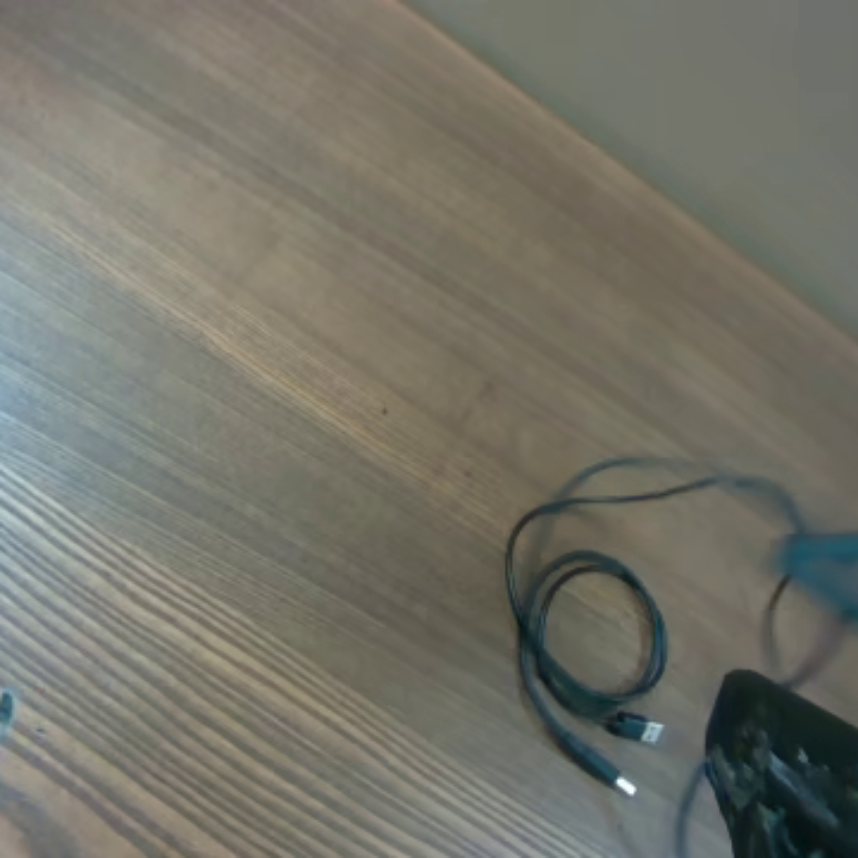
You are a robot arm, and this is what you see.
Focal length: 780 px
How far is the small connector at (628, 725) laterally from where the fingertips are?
16.1 cm to the right to line up with the small connector at (628, 725).
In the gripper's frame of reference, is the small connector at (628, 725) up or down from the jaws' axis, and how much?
About 28.1 cm down.
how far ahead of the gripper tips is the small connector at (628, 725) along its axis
25.8 cm.
